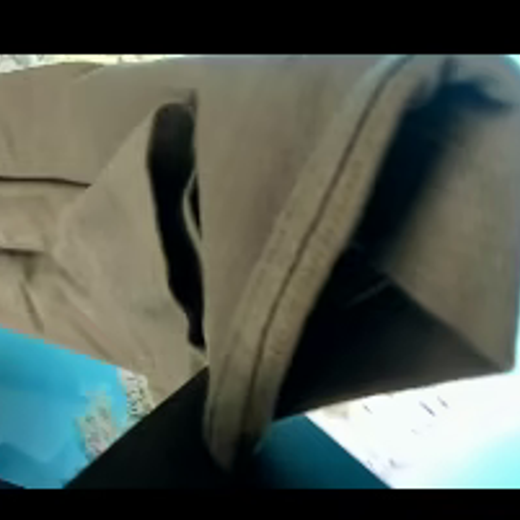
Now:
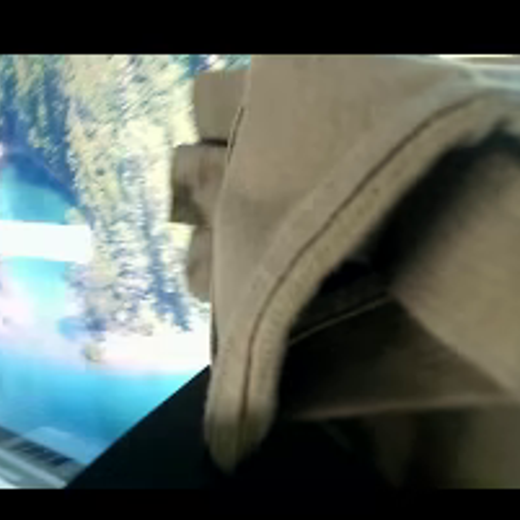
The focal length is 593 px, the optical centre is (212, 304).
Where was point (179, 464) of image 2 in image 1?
on the gripper
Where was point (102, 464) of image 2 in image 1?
on the gripper
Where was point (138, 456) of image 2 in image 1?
on the gripper
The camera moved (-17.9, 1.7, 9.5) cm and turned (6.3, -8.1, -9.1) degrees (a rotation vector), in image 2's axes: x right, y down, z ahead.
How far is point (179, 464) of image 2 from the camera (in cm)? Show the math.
Same point in image 1: it moves with the camera, so can't triangulate
Estimated depth: about 10.6 cm
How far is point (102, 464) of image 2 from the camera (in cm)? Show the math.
Same point in image 1: it moves with the camera, so can't triangulate
Estimated depth: about 10.7 cm
